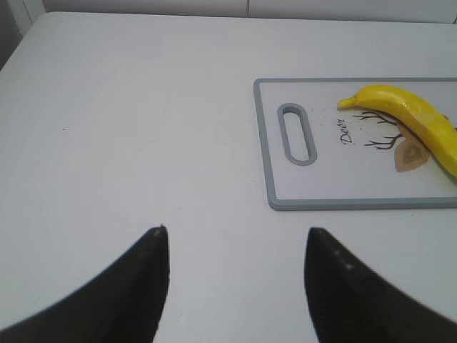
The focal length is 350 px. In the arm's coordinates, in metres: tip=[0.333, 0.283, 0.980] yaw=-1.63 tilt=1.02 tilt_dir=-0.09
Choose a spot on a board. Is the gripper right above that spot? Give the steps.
Board: pixel (343, 204)
Spot straight below the gripper: below the image
Error right in the image ≈ 0.136 m
Error up in the image ≈ 0.159 m
Image right, in the arm's axes = (cos(yaw), sin(yaw)) = (cos(-1.63), sin(-1.63)) = (-0.059, -0.998)
Image up, in the arm's axes = (-sin(yaw), cos(yaw)) = (0.998, -0.059)
Move = error right · image right + error up · image up = 0.136 · (-0.059, -0.998) + 0.159 · (0.998, -0.059) = (0.151, -0.145) m
Goal = tip + move = (0.333, 0.283) + (0.151, -0.145) = (0.484, 0.138) m
Length of the move = √(0.151² + (-0.145)²) = 0.209 m
Lined up (within 0.02 m)? 0.209 ≥ 0.02, so no
